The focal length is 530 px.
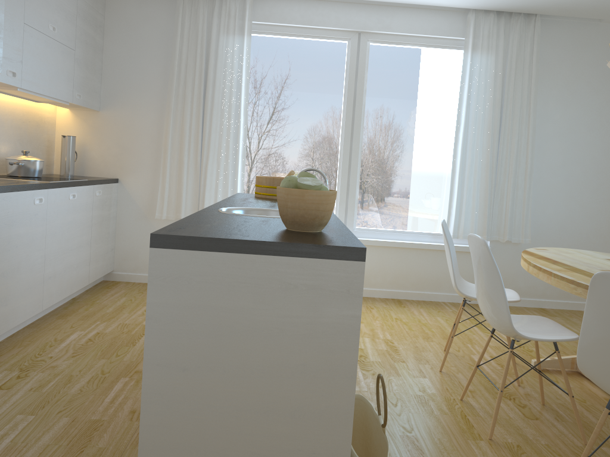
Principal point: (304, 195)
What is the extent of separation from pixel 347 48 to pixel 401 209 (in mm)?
1593

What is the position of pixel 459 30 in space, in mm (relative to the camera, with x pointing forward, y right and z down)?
(4853, 1423, -1522)

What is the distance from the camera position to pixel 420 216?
16.5 ft

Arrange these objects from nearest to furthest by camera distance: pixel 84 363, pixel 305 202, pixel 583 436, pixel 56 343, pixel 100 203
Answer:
1. pixel 305 202
2. pixel 583 436
3. pixel 84 363
4. pixel 56 343
5. pixel 100 203

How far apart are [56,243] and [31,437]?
1.74 metres

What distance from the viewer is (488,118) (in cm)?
482

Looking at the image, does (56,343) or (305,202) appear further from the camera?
(56,343)

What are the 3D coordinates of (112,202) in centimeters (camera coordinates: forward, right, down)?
(472, -172, 7)

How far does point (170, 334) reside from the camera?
1471mm

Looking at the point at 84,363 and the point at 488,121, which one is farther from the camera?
the point at 488,121

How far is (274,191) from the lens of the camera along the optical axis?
3.43 meters

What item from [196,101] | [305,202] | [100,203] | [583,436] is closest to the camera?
[305,202]

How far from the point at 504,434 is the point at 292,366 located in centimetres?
148

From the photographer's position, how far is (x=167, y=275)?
1.46 m

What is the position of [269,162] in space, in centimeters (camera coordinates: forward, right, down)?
(496, -33, -31)

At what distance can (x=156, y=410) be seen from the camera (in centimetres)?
148

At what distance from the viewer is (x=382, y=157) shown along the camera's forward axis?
16.4ft

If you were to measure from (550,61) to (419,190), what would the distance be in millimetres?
1692

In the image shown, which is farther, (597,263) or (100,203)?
(100,203)

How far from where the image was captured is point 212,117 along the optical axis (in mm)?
4729

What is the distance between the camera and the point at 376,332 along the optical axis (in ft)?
12.7

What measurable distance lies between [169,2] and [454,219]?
3263 mm

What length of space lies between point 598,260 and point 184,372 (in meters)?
2.73
